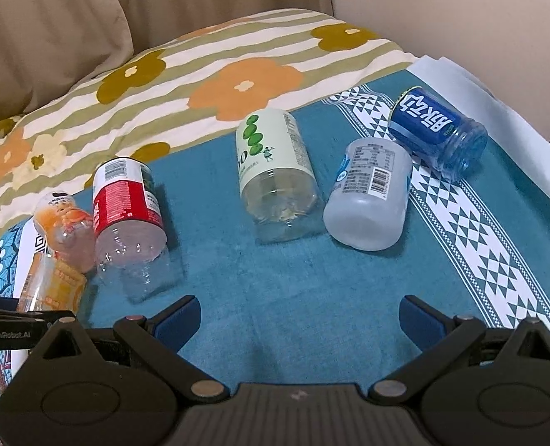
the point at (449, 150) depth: 23.4 cm
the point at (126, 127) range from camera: 73.0 cm
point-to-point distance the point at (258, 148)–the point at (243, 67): 67.0 cm
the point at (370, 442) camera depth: 4.0 cm
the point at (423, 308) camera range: 10.7 cm
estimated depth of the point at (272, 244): 25.9 cm
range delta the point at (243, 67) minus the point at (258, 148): 54.9 cm
